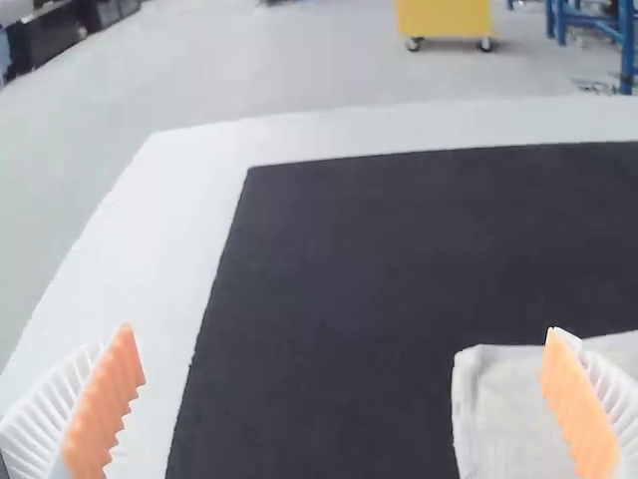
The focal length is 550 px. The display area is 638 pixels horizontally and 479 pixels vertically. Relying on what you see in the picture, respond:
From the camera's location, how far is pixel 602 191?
26.12 inches

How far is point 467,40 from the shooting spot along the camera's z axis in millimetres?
4097

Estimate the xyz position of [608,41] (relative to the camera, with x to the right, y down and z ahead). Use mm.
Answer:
(2413, -1895, 4115)

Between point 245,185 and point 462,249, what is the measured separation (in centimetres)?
33.6

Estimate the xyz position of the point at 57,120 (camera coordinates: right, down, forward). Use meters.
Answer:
(-2.273, -1.024, 3.694)

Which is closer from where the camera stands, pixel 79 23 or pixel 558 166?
pixel 558 166

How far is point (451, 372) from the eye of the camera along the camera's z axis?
0.45 meters

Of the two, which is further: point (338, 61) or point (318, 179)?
point (338, 61)

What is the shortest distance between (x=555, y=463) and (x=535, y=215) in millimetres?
350

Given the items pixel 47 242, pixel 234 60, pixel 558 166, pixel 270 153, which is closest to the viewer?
pixel 558 166

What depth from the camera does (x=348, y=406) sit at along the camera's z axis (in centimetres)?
43.3

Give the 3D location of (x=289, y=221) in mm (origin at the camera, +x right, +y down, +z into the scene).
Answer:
(-67, -35, 678)

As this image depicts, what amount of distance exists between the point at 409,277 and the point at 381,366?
0.12 metres

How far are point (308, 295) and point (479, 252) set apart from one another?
0.624 feet

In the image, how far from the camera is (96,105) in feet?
12.48

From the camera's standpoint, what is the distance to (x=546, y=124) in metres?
0.85

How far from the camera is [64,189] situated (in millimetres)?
2661

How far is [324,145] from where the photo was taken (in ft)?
2.81

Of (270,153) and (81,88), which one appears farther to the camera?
(81,88)

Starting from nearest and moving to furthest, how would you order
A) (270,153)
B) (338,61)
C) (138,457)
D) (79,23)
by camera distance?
(138,457) → (270,153) → (338,61) → (79,23)

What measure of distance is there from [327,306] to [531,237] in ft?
0.81

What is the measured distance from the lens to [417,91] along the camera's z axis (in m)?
3.20

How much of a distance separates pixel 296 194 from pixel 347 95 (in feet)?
8.70
